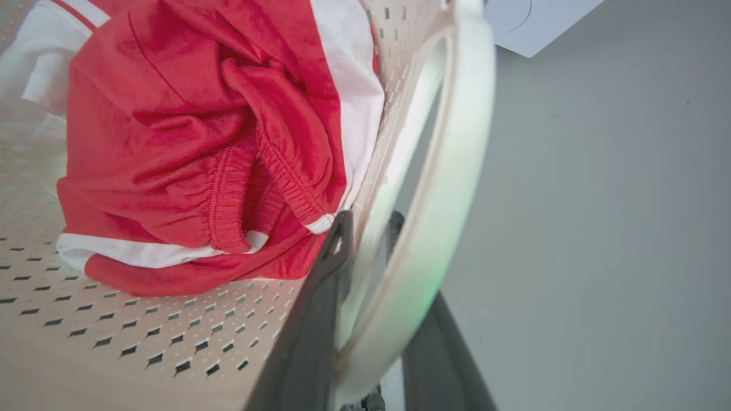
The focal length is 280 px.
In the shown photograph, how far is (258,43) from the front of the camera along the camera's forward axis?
160 mm

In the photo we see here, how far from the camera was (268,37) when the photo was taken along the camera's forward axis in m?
0.160

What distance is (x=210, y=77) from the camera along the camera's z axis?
0.518ft

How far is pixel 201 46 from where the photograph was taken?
0.159 meters
